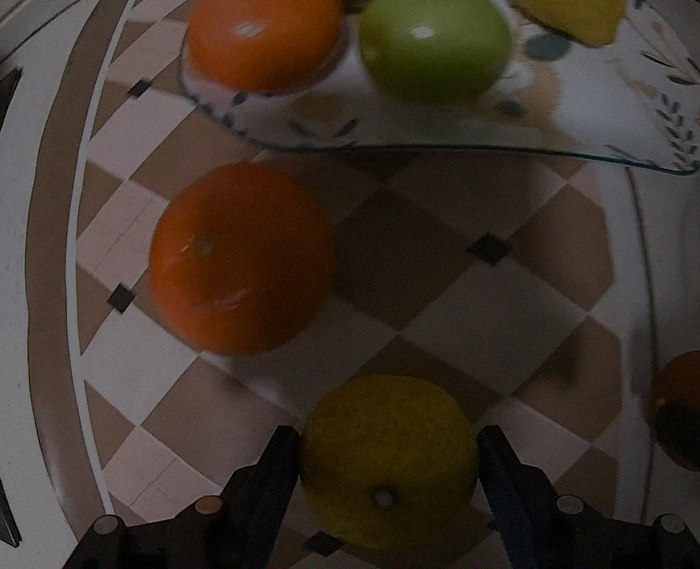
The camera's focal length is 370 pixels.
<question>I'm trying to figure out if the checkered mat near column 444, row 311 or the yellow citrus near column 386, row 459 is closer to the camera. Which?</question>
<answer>The yellow citrus is closer to the camera.</answer>
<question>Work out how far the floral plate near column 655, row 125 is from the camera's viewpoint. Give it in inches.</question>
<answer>I'd estimate 5.3 inches.</answer>
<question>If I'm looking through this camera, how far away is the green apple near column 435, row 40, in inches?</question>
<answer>3.9 inches, roughly.</answer>
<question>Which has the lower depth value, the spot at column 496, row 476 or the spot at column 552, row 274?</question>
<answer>Closer: the spot at column 496, row 476</answer>
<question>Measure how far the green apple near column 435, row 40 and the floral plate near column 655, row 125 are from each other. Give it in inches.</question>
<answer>I get 5.4 inches.</answer>
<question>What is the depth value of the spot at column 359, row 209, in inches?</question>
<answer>It's about 5.9 inches away.</answer>
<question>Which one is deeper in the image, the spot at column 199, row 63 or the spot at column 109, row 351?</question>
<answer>The spot at column 109, row 351 is more distant.</answer>
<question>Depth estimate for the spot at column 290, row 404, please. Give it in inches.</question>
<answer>It's roughly 5.6 inches from the lens.</answer>
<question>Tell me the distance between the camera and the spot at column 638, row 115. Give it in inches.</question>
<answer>About 5.4 inches.</answer>
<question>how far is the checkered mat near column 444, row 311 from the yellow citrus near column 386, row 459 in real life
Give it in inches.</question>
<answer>~2.9 inches</answer>
